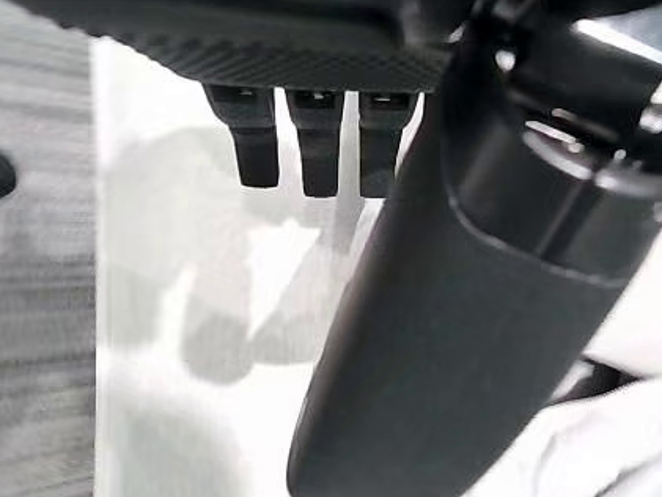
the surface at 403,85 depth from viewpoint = 7.5cm.
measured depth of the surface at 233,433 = 26.8cm.
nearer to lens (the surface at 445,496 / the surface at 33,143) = The surface at 445,496.
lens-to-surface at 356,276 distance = 6.3cm.
